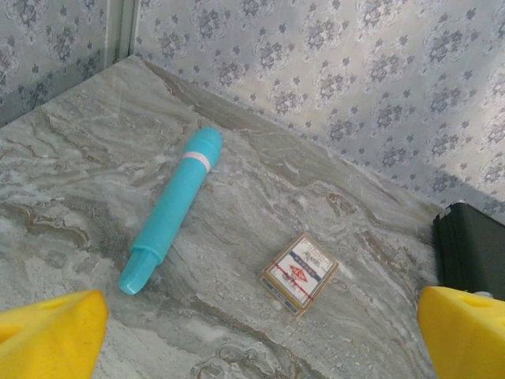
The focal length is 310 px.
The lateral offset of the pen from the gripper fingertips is 9 cm left.
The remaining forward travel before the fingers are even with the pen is 21 cm.
